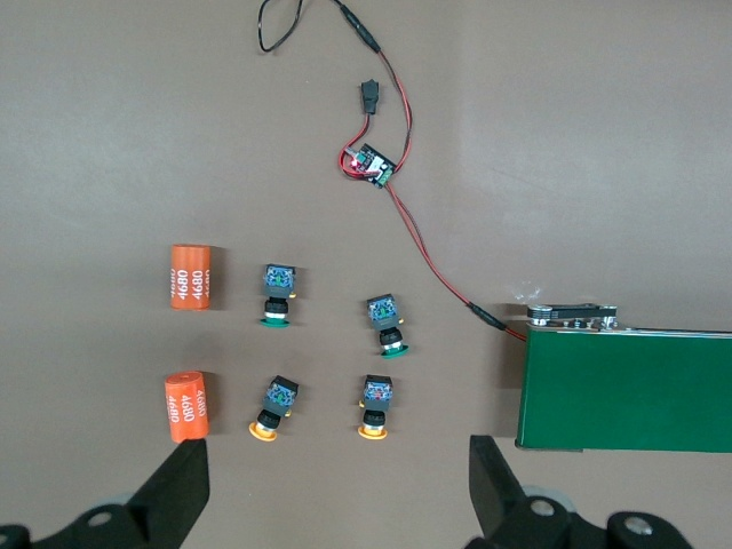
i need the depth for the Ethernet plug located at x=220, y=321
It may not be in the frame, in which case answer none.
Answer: none
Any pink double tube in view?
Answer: no
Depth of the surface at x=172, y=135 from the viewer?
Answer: 54.7cm
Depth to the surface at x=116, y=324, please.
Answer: 58.1cm
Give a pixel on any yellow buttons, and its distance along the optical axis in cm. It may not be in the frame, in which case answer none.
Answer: x=276, y=403, 57.3cm
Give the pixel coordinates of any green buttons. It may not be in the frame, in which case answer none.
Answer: x=276, y=293
